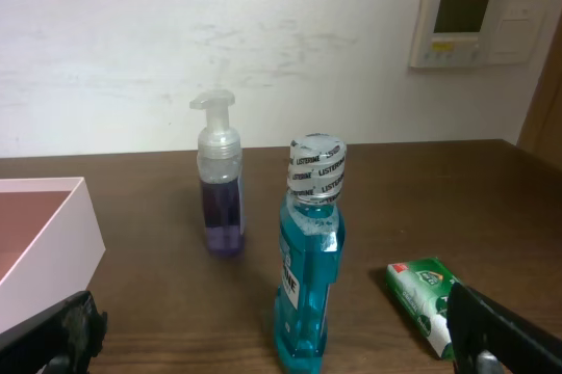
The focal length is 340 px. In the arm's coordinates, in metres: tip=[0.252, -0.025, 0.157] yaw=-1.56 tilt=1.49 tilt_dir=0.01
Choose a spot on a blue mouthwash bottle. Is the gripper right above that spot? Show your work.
Blue mouthwash bottle: pixel (308, 271)
Going straight down, the gripper lands: below the image
Gap right in the image ≈ 0.029 m
Gap up in the image ≈ 0.081 m
Image right, in the arm's axes = (cos(yaw), sin(yaw)) = (cos(-1.56), sin(-1.56)) = (0.011, -1.000)
Image up, in the arm's axes = (-sin(yaw), cos(yaw)) = (1.000, 0.011)
Move = gap right * image right + gap up * image up = 0.029 * (0.011, -1.000) + 0.081 * (1.000, 0.011) = (0.081, -0.028) m
New position = tip + move = (0.252, -0.025) + (0.081, -0.028) = (0.333, -0.053) m
Length of the move = sqrt(0.081^2 + (-0.028)^2) = 0.086 m
Lined up (within 0.02 m)? 0.086 >= 0.02, so no
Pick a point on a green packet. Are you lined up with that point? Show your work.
Green packet: pixel (426, 296)
Going straight down, the gripper lands: below the image
Gap right in the image ≈ 0.138 m
Gap up in the image ≈ 0.133 m
Image right, in the arm's axes = (cos(yaw), sin(yaw)) = (cos(-1.56), sin(-1.56)) = (0.011, -1.000)
Image up, in the arm's axes = (-sin(yaw), cos(yaw)) = (1.000, 0.011)
Move = gap right * image right + gap up * image up = 0.138 * (0.011, -1.000) + 0.133 * (1.000, 0.011) = (0.135, -0.137) m
New position = tip + move = (0.252, -0.025) + (0.135, -0.137) = (0.387, -0.162) m
Length of the move = sqrt(0.135^2 + (-0.137)^2) = 0.192 m
Lined up (within 0.02 m)? 0.192 >= 0.02, so no
